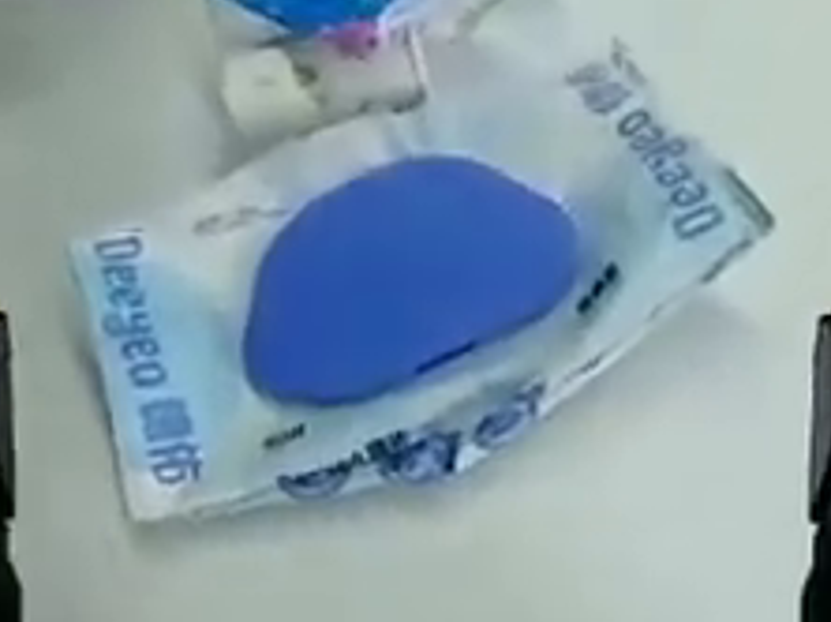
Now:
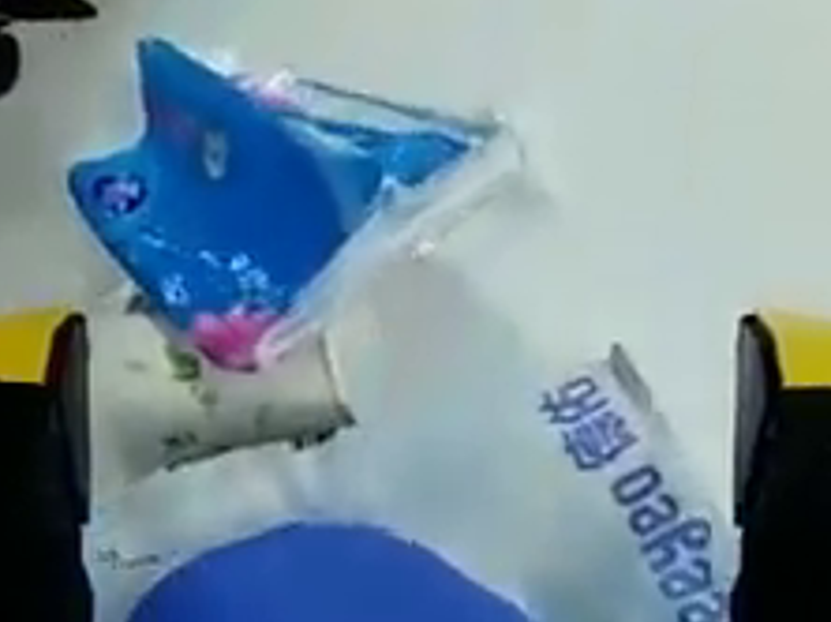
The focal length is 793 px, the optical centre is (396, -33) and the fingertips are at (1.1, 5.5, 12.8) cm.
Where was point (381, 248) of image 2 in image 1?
out of view
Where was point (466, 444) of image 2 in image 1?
[518, 101]
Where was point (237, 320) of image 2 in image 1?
[352, 25]
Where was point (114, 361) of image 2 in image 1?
[245, 86]
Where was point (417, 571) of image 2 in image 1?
[484, 188]
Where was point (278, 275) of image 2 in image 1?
out of view
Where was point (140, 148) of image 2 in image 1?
out of view
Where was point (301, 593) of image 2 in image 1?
[395, 217]
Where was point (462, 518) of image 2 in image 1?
[518, 148]
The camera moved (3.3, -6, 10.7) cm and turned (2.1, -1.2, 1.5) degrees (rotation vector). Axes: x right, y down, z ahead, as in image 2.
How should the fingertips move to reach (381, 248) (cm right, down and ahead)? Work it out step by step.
Same point in image 1: out of view, so can't triangulate
Depth by eye ≈ 19.4 cm
Right of the camera ≈ -0.4 cm
Down from the camera ≈ 7.2 cm
Offset = (right, down, depth) - fingertips = (-0.4, 7.2, 19.4) - (1.1, 5.5, 12.8) = (-1.5, 1.7, 6.6) cm
If I closed now, would that point be between the fingertips? no
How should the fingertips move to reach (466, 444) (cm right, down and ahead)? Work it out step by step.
Same point in image 1: (518, 101)
Lens distortion: too large to triangulate
Depth by eye ≈ 17.0 cm
Right of the camera ≈ 1.7 cm
Down from the camera ≈ 11.8 cm
Offset = (right, down, depth) - fingertips = (1.7, 11.8, 17.0) - (1.1, 5.5, 12.8) = (0.6, 6.3, 4.2) cm
If I closed now, would that point be between the fingertips? no
